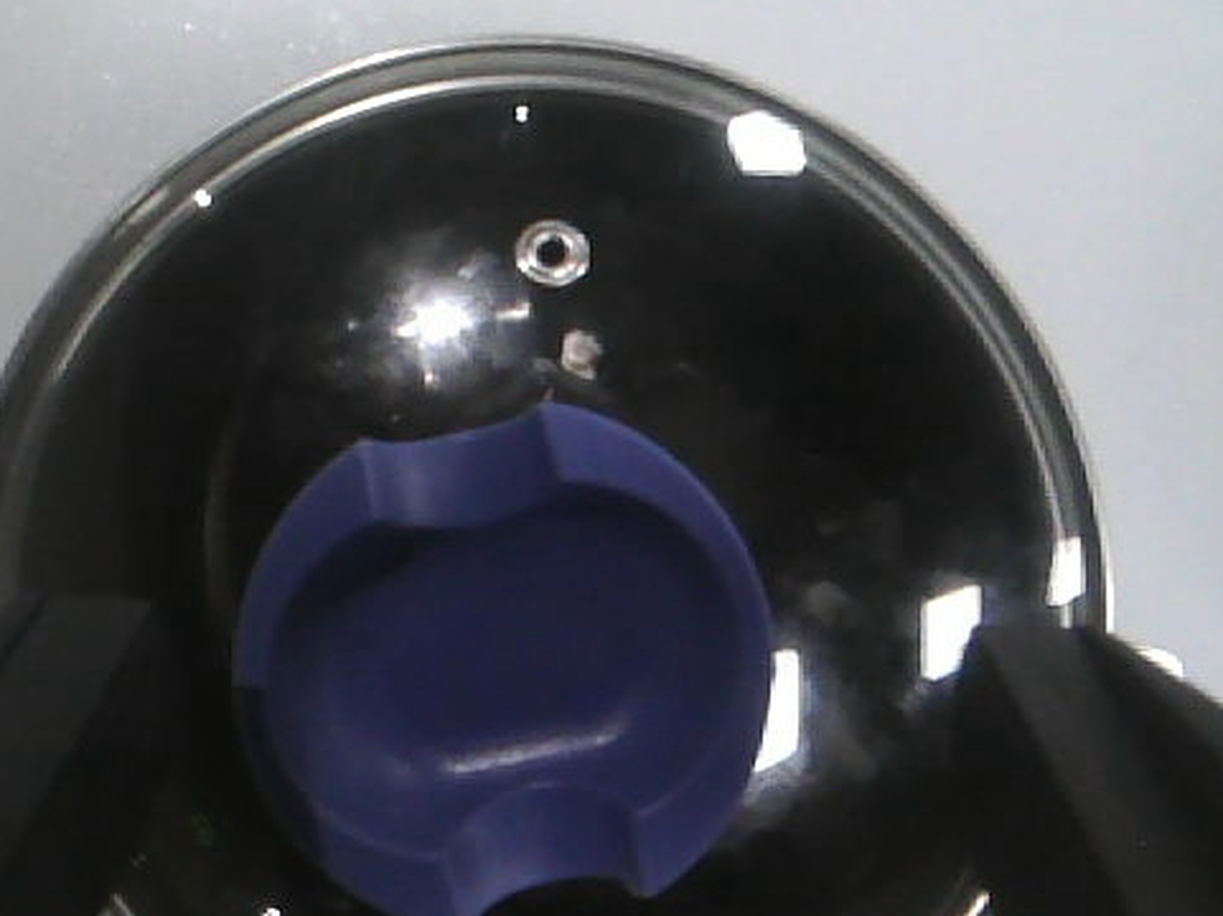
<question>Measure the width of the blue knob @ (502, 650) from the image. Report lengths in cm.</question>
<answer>~6.0 cm</answer>
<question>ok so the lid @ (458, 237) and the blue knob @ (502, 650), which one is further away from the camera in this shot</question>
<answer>The lid</answer>
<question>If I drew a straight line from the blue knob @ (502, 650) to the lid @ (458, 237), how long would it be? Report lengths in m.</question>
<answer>~0.069 m</answer>
